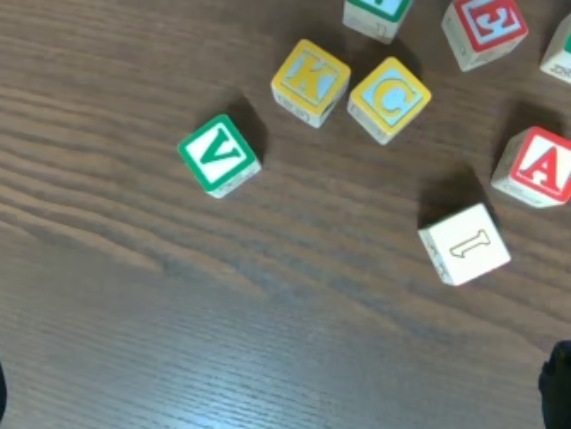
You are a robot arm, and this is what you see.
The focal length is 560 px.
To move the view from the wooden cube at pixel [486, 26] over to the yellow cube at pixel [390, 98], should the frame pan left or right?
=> left
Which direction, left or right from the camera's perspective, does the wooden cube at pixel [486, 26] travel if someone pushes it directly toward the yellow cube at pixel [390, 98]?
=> left
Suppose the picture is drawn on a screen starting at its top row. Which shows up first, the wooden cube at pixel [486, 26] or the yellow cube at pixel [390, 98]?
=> the wooden cube
